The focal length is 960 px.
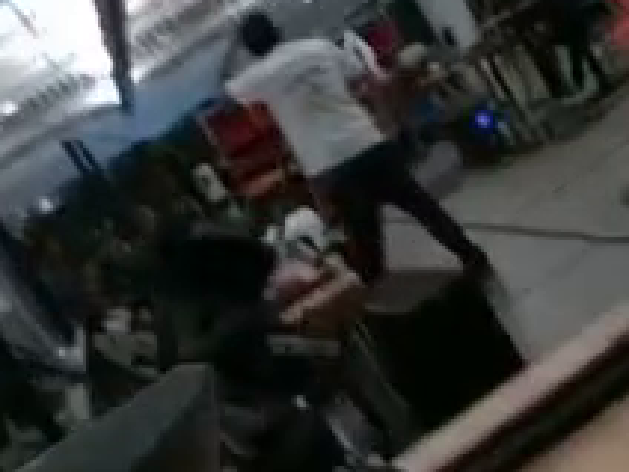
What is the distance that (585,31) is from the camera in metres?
5.623

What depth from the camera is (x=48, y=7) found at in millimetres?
5514

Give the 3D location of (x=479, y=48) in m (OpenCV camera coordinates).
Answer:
(0.984, -1.107, 5.693)

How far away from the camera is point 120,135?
5541mm

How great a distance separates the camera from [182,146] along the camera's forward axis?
5466mm

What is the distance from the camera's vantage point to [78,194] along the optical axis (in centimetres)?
541.5

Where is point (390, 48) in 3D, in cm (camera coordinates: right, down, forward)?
(45.8, -110.9, 573.8)

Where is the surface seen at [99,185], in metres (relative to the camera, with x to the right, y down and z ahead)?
(-1.181, -0.277, 5.422)

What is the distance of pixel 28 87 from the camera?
18.160ft

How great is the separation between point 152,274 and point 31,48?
5.162 m

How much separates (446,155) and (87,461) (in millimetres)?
5802

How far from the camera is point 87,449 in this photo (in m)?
0.082

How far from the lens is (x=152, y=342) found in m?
0.665

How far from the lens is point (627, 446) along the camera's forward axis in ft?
2.572
